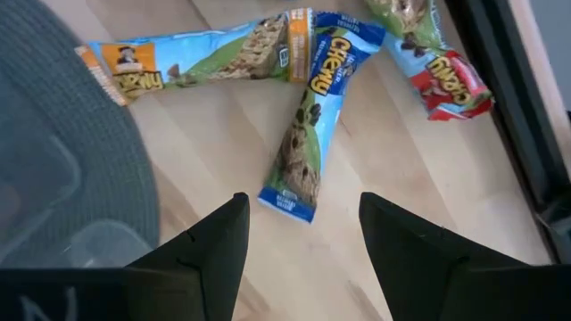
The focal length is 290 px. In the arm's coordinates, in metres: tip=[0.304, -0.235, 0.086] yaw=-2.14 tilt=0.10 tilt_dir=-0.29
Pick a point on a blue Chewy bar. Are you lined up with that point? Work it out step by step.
Blue Chewy bar: pixel (307, 116)
Where the gripper would land: (304, 156)
Offset right in the image ≈ 0.000 m
Offset up in the image ≈ 0.025 m
Image right, in the arm's axes = (cos(yaw), sin(yaw)) = (cos(-2.14), sin(-2.14)) = (-0.539, -0.842)
Image up, in the arm's axes = (-sin(yaw), cos(yaw)) = (0.842, -0.539)
Move = offset right · image right + offset up · image up = 0.000 · (-0.539, -0.842) + 0.025 · (0.842, -0.539) = (0.021, -0.013) m
New position = tip + move = (0.304, -0.235) + (0.021, -0.013) = (0.325, -0.248) m
Length of the move = √(0.021² + (-0.013)²) = 0.025 m
Lined up (within 0.02 m)? 0.025 ≥ 0.02, so no
